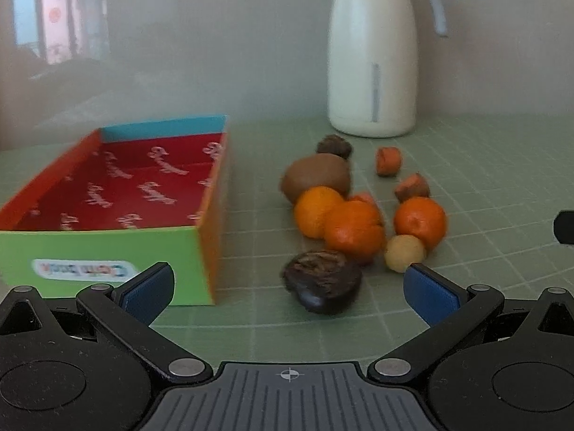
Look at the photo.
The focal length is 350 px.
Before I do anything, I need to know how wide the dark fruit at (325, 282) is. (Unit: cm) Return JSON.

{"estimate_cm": 4.1}

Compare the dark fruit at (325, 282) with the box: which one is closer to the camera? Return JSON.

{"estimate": "dark fruit"}

